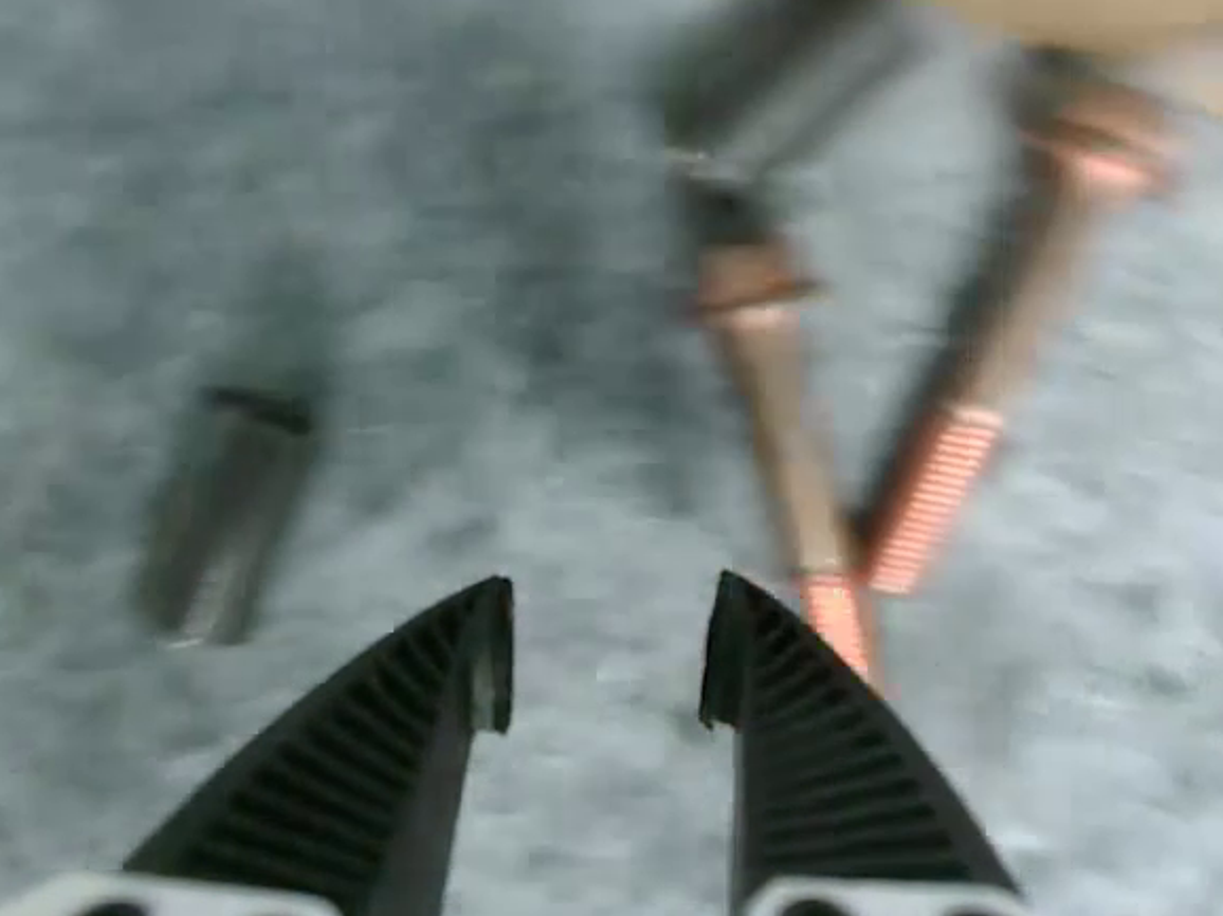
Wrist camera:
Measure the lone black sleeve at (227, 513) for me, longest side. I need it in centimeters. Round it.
4cm
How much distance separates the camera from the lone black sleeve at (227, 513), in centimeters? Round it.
13cm
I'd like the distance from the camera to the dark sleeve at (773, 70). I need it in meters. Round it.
0.12m
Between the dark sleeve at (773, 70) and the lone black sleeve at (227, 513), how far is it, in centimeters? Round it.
9cm
